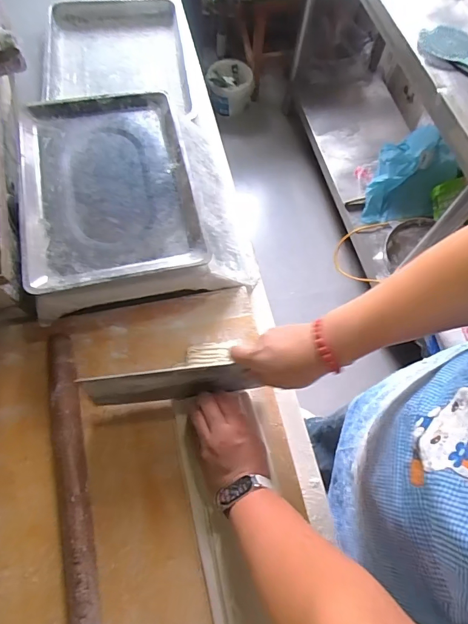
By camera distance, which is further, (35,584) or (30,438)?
(30,438)

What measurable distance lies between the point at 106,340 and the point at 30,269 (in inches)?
5.47

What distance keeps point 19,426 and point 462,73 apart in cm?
104.3

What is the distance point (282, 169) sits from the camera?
5.997 ft

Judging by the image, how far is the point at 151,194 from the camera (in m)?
0.58

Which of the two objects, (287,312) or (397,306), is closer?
(397,306)

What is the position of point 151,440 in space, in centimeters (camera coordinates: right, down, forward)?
(-10.8, 17.0, 51.8)

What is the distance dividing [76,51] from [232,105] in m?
1.10

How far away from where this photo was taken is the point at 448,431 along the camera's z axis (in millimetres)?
278

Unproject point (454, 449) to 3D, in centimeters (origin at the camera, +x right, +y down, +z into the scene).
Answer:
(14.6, 9.1, 26.1)

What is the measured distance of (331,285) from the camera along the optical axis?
5.017 ft

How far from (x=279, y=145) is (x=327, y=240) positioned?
0.61m

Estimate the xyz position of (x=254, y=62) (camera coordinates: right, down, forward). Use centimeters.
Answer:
(9.9, -118.1, 186.1)

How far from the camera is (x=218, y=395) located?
506mm

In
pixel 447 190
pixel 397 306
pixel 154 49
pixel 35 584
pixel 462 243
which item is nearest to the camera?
pixel 462 243

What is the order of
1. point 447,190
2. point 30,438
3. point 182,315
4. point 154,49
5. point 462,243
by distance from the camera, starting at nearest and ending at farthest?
1. point 462,243
2. point 30,438
3. point 182,315
4. point 154,49
5. point 447,190

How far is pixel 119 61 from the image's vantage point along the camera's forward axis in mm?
828

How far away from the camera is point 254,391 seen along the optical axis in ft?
1.80

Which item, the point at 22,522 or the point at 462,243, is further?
the point at 22,522

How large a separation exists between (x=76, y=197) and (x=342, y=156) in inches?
52.37

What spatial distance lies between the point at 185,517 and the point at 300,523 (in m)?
0.20

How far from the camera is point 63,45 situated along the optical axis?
828mm

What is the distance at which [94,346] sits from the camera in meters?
0.56
